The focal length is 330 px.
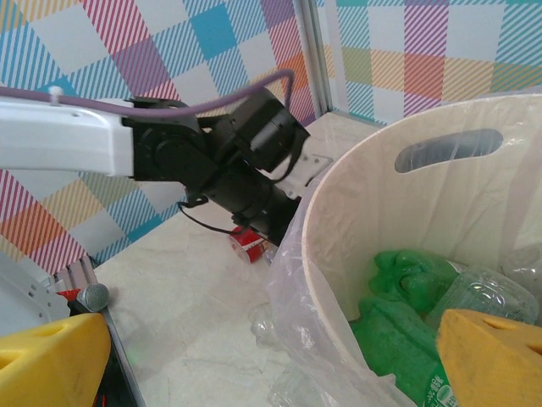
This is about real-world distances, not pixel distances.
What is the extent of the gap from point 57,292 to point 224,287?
1.232 ft

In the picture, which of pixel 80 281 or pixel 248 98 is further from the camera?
pixel 80 281

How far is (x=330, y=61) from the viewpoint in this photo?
859 mm

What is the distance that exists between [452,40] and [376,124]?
26.4 centimetres

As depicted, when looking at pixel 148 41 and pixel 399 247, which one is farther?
pixel 148 41

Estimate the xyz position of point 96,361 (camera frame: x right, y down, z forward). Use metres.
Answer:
(-0.045, 0.042, 0.087)

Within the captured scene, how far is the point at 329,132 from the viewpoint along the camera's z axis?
84.2 cm

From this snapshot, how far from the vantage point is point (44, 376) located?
0.224 feet

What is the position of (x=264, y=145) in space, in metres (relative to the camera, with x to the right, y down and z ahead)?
(-0.002, -0.057, 0.320)

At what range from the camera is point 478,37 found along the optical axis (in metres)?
0.554

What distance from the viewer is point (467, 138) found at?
0.280 meters

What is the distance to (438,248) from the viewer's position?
0.358 meters

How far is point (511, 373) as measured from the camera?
0.067 metres

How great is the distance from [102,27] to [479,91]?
691mm

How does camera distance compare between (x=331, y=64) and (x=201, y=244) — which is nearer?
(x=201, y=244)

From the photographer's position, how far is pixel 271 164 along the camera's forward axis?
13.20 inches

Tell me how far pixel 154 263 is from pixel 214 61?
1.482 ft

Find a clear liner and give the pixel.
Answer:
[297,287]
